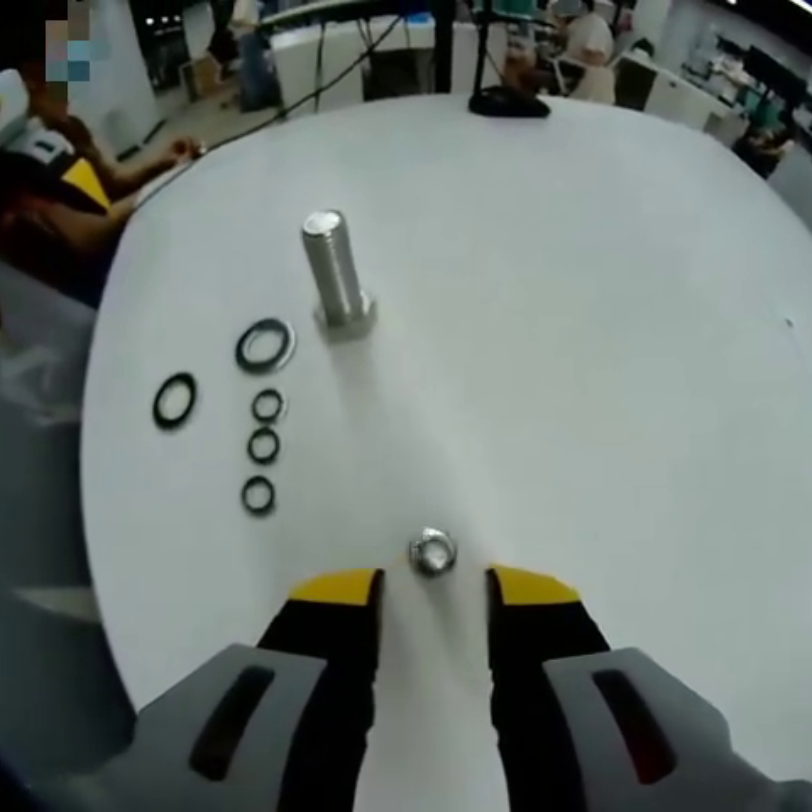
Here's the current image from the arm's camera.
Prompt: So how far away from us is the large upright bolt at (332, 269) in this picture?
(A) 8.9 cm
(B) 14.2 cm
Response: (B) 14.2 cm

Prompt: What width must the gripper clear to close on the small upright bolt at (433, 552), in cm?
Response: 1.9 cm

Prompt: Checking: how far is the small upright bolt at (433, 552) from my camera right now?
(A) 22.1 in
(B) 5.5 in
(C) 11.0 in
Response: (B) 5.5 in

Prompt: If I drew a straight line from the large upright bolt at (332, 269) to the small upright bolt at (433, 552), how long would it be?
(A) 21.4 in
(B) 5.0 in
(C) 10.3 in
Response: (B) 5.0 in

